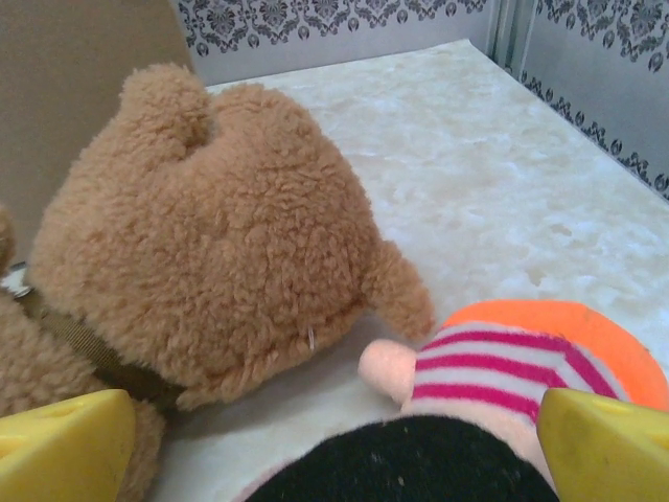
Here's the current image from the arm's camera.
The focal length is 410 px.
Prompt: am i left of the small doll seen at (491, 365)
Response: Yes.

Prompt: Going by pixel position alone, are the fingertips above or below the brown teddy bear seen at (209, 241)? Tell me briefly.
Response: In the 2D image, the fingertips are below the brown teddy bear seen at (209, 241).

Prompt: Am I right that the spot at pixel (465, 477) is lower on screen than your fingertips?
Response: Yes.

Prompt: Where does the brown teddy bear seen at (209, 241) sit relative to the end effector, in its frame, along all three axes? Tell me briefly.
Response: Travel 0.047 m to the left, 0.011 m up and 0.072 m forward.

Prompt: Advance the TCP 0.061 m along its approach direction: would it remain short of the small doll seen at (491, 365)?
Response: No.

